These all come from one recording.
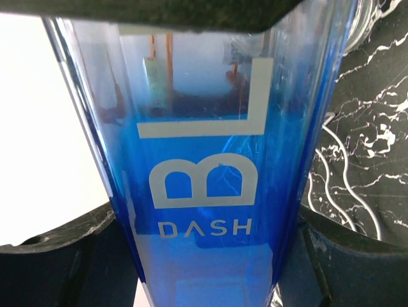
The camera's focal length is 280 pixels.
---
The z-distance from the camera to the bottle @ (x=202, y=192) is 3.0 in.
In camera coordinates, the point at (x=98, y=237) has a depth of 3.3 in.
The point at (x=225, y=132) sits 2.6 in from the camera.
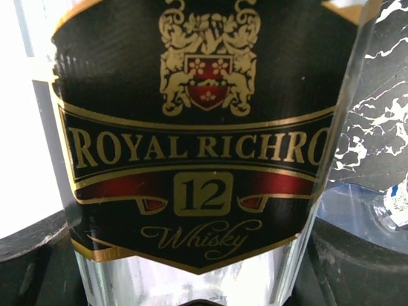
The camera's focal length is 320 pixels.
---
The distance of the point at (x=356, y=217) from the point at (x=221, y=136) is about 9.1 in.
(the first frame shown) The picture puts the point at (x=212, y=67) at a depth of 2.3 in.
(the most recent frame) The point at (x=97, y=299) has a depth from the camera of 3.2 in.
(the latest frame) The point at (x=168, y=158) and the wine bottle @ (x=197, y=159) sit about 0.2 in from each other.
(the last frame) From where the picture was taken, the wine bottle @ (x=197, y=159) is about 2.4 in away.
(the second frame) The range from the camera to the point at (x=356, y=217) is 9.9 in.
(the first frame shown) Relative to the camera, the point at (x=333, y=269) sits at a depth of 2.7 in.
